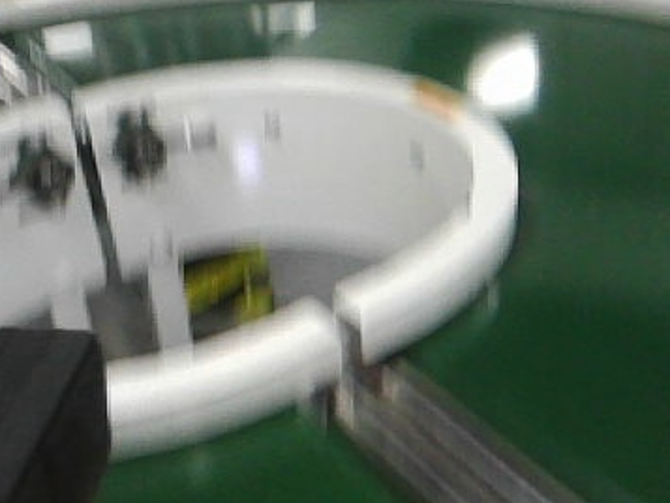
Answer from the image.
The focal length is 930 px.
Query: Which has the larger depth value, the spot at pixel <182, 250> or the spot at pixel <396, 357>?
Result: the spot at pixel <182, 250>
Query: Depth estimate for the spot at pixel <53, 498>, please. Give it in inches.
Result: 4.3 in
Query: quick q: the spot at pixel <470, 17> farther from cam than the spot at pixel <44, 228>?
Result: yes
Query: Which lies at the greater depth: the spot at pixel <650, 36> or the spot at pixel <335, 14>?
Result: the spot at pixel <335, 14>
Query: What's the straight distance from the spot at pixel <396, 357> over to the spot at pixel <53, 498> in inches?
Result: 22.5 in
Query: What distance separates the spot at pixel <470, 17> from the spot at pixel <650, 36> in inches?
Result: 10.4 in
